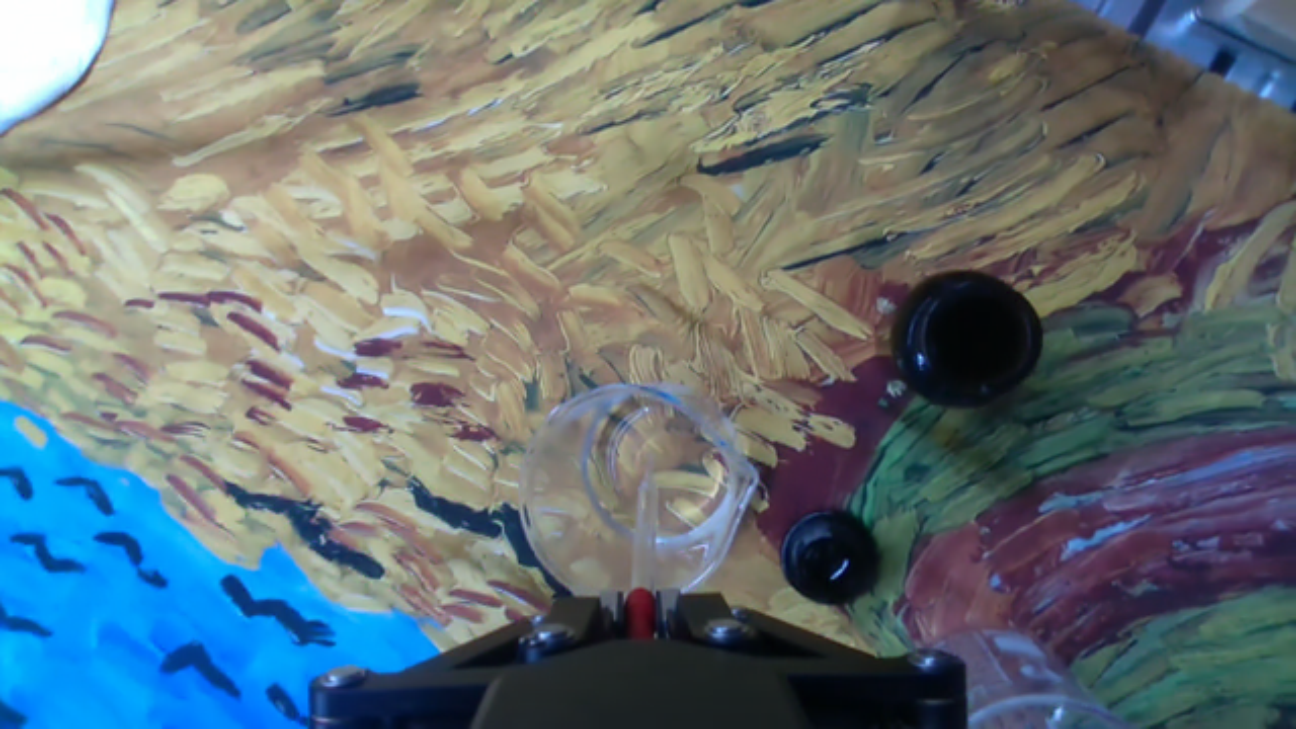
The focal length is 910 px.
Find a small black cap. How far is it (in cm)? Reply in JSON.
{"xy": [829, 555], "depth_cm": 42.1}
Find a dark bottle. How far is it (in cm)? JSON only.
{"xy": [968, 339], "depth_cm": 33.7}
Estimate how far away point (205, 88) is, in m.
0.483
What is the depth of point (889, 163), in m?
0.435
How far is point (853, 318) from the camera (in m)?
0.438
